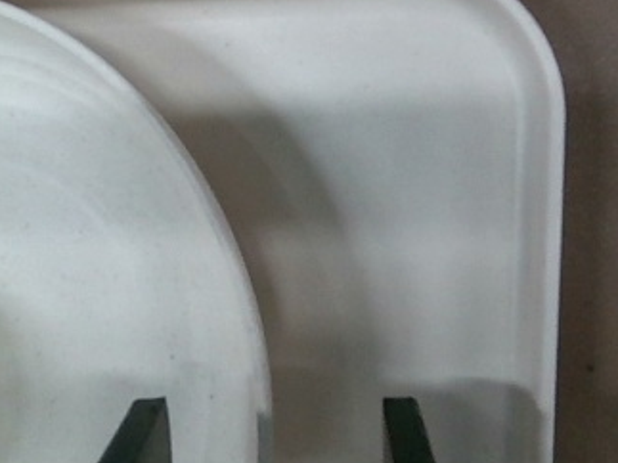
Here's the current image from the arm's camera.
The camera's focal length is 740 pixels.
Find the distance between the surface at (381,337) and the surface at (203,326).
4.5 centimetres.
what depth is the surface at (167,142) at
17.8 centimetres.
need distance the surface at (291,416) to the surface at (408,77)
8.6 centimetres.
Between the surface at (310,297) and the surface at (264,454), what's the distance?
3.7 centimetres.
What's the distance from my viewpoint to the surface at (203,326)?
18.7 centimetres.
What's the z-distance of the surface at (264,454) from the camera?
17.4 centimetres.
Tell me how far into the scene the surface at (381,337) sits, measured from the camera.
17.3 centimetres.
